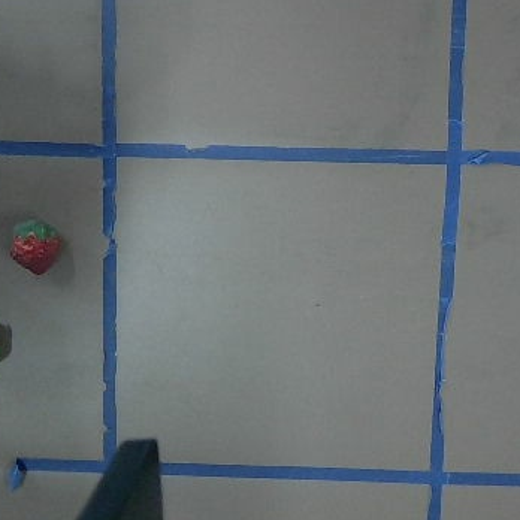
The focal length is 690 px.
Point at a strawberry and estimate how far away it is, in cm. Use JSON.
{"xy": [38, 244], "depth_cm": 47.0}
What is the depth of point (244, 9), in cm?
47.5
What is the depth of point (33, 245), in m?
0.469
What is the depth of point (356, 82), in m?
0.480
